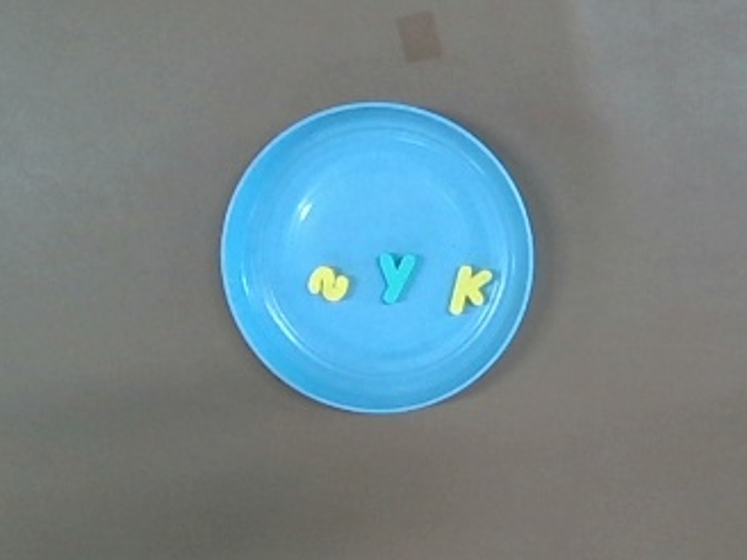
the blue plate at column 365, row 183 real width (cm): 19.8
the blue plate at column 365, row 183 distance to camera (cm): 57.5
